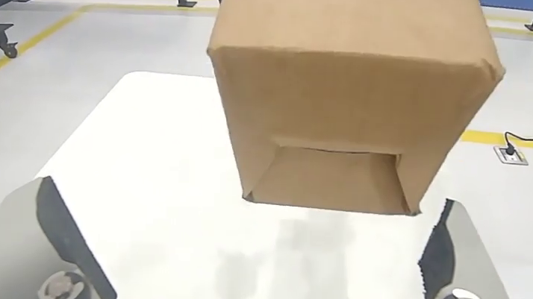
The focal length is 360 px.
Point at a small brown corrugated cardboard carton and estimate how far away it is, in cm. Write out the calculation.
Location: (354, 55)
Endpoints: (214, 68), (503, 71)
Size in pixels = sqrt((503 - 214)**2 + (71 - 68)**2) = 289 px
Physical size ~ 8.0 cm
Distance from the camera = focal length * physical size / size in pixels = 360 * 8.0 / 289 = 10.0 cm
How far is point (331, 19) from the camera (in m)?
0.104
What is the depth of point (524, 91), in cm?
201.9
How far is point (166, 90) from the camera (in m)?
0.683
